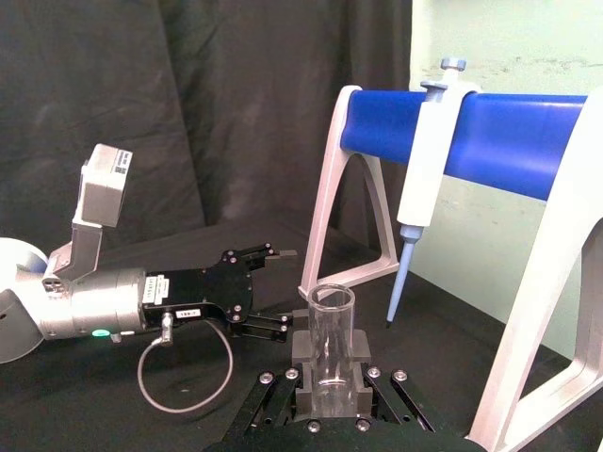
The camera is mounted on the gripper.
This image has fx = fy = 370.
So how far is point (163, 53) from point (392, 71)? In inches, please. 17.6
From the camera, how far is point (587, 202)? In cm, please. 22.4
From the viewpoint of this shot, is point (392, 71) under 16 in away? no
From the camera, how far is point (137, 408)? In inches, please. 14.2
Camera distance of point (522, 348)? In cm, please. 25.8
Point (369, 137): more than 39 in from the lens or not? no
